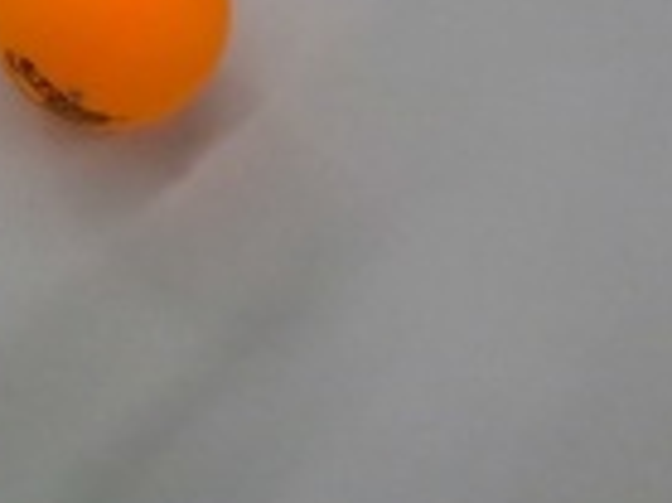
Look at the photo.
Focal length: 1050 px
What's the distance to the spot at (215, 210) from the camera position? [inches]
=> About 7.3 in.
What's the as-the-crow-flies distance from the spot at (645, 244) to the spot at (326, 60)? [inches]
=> I get 2.8 in.
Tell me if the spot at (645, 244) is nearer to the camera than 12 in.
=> yes
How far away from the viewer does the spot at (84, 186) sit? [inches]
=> I'd say 7.2 in.
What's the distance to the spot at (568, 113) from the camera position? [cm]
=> Around 20.7 cm.
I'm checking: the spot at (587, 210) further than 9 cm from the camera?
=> yes
